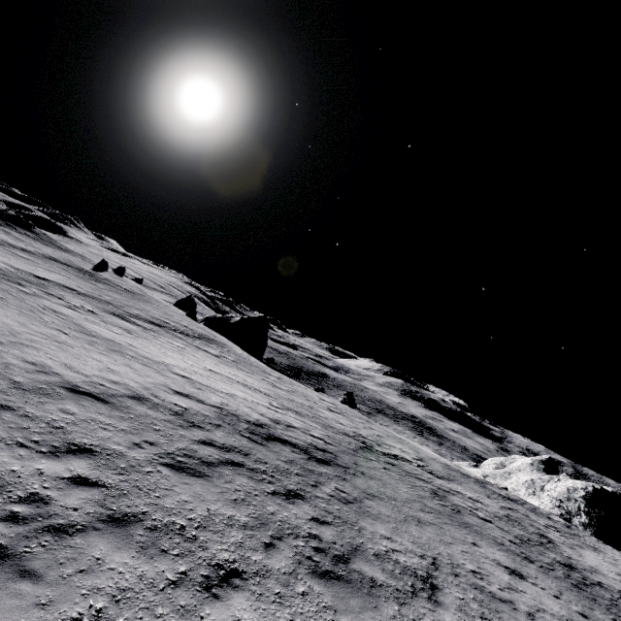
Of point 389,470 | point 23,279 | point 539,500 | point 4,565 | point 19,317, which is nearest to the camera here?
point 4,565

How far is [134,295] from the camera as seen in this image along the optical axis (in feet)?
119

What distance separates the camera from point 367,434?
896 inches

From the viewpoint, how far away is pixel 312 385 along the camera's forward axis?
73.4m

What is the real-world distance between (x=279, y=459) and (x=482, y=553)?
27.8 feet

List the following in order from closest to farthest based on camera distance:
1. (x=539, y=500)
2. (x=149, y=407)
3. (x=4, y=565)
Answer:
(x=4, y=565) < (x=149, y=407) < (x=539, y=500)

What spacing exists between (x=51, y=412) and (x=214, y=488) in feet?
14.3

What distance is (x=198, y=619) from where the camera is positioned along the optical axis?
4.46 meters

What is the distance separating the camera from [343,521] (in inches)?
360

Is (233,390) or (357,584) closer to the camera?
(357,584)

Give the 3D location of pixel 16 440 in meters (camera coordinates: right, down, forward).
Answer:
(-5.82, 2.56, 6.14)

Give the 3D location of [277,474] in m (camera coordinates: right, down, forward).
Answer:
(-1.08, 5.30, 10.00)

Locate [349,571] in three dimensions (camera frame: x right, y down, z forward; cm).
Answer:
(90, 595, 709)

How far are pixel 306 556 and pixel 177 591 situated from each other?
312 centimetres

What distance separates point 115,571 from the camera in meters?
4.57

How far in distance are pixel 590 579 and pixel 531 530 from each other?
11.6ft

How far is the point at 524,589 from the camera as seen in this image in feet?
34.1

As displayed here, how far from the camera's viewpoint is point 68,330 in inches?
554

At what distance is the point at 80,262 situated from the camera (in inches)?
1581

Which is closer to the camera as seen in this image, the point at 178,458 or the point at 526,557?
the point at 178,458

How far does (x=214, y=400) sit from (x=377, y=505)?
26.4 feet

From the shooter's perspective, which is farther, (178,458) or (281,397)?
(281,397)

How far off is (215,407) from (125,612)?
31.3 feet
